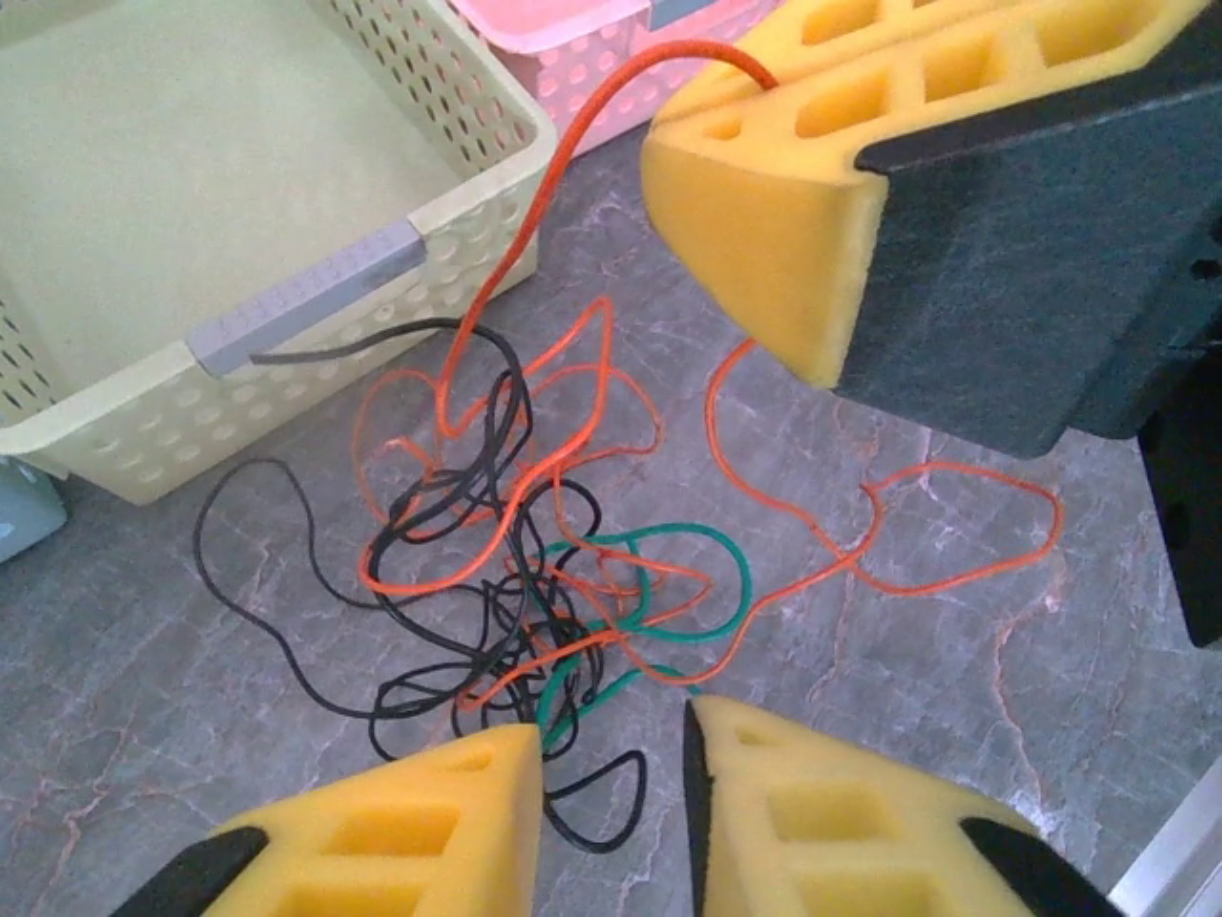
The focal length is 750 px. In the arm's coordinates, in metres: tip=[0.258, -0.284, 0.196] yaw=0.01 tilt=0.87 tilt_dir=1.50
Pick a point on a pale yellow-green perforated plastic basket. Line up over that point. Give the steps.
Pale yellow-green perforated plastic basket: pixel (239, 180)
Going straight down, the gripper lands at: (574, 774)
Error right in the image ≈ -0.158 m
Error up in the image ≈ 0.257 m
Image right, in the arm's axes = (cos(yaw), sin(yaw)) = (cos(0.01), sin(0.01)) = (1.000, 0.010)
Image up, in the arm's axes = (-sin(yaw), cos(yaw)) = (-0.010, 1.000)
Move = error right × image right + error up × image up = -0.158 × (1.000, 0.010) + 0.257 × (-0.010, 1.000) = (-0.161, 0.255) m
Target = tip + move = (0.258, -0.284) + (-0.161, 0.255) = (0.097, -0.029) m
Distance to move = √((-0.161)² + 0.255²) = 0.302 m
Already lined up (within 0.02 m)? 0.302 ≥ 0.02, so no
